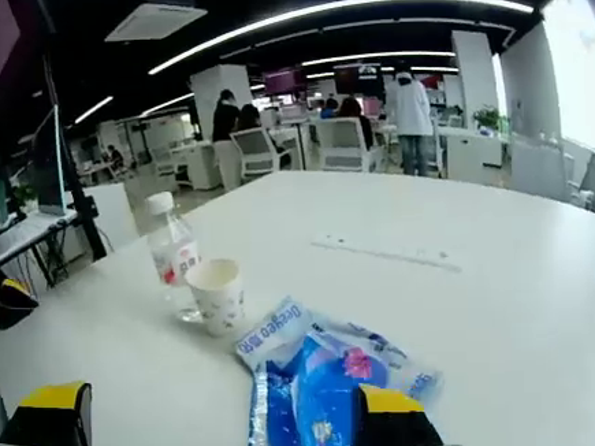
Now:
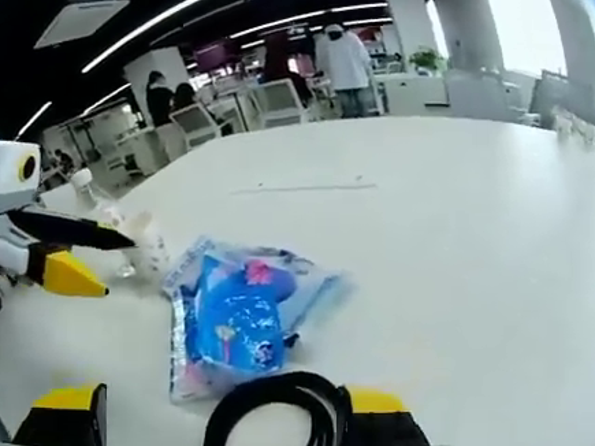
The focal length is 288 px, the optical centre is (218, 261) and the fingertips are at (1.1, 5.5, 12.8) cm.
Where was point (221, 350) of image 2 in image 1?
out of view
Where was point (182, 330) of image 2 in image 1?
[264, 413]
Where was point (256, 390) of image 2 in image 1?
out of view
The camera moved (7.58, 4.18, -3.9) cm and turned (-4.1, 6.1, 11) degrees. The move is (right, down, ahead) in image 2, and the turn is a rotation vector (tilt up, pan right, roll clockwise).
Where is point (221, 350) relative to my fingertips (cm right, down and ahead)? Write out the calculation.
In image 1: out of view, so can't triangulate
Depth ≈ 22.1 cm
Right of the camera ≈ 0.2 cm
Down from the camera ≈ 7.0 cm
Offset = (right, down, depth) − fingertips = (0.2, 7.0, 22.1) − (1.1, 5.5, 12.8) = (-0.9, 1.5, 9.3) cm
If I closed now, would that point be between the fingertips? no
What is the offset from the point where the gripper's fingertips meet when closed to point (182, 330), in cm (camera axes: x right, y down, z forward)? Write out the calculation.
In image 1: (264, 413)
Lens distortion: too large to triangulate
Depth ≈ 28.4 cm
Right of the camera = (x − centre x) × depth ÷ focal length = (182 − 218) × 28.4 ÷ 288 = -3.5 cm
Down from the camera = (y − centre y) × depth ÷ focal length = (330 − 261) × 28.4 ÷ 288 = 6.8 cm
Offset = (right, down, depth) − fingertips = (-3.5, 6.8, 28.4) − (1.1, 5.5, 12.8) = (-4.6, 1.3, 15.6) cm
If I closed now, would that point be between the fingertips? no
